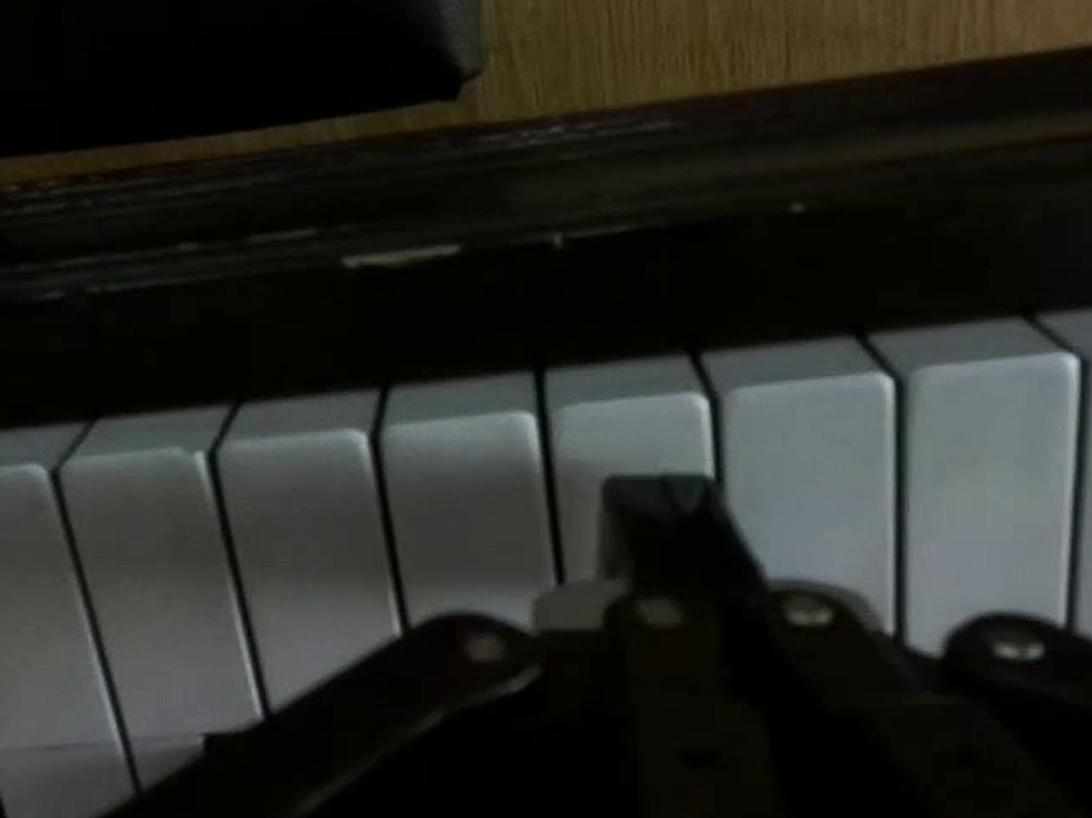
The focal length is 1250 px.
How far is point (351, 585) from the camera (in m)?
0.179
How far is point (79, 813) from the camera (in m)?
0.196
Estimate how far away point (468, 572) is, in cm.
17.8
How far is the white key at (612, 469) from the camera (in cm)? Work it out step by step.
True span ≈ 2.2 cm
Edge pixels: (554, 476), (713, 458)
Apparent span = sqrt((713 - 554)^2 + (476 - 458)^2) = 160 px
Distance from the camera = focal length * true span / apparent span = 1250 * 2.2 / 160 = 17.2 cm
